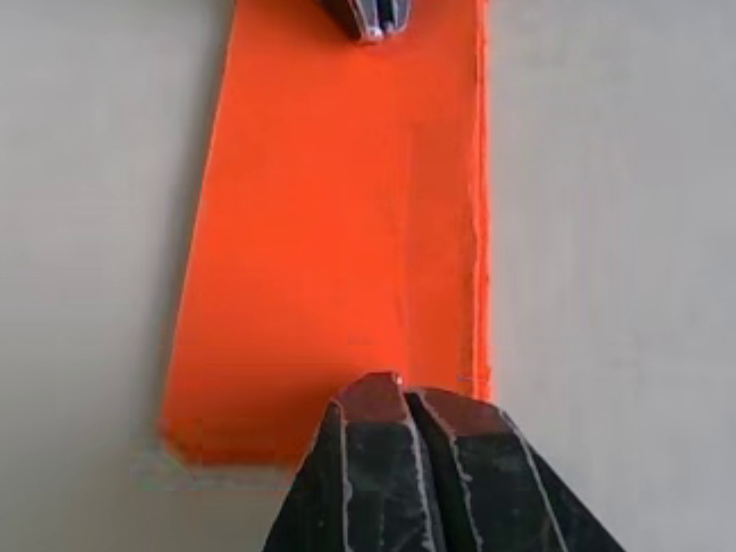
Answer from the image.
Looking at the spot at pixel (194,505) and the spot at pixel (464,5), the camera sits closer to the spot at pixel (194,505).
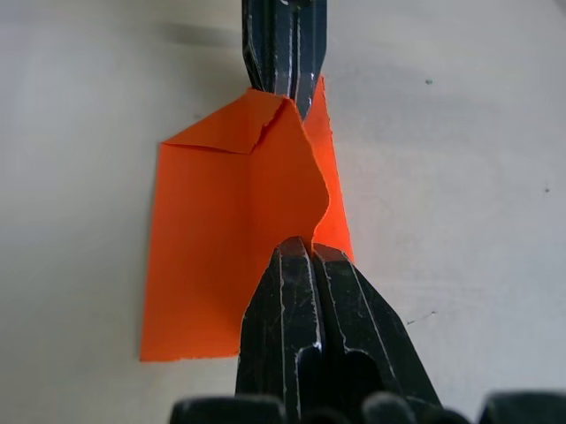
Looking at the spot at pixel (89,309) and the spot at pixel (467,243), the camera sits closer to the spot at pixel (89,309).
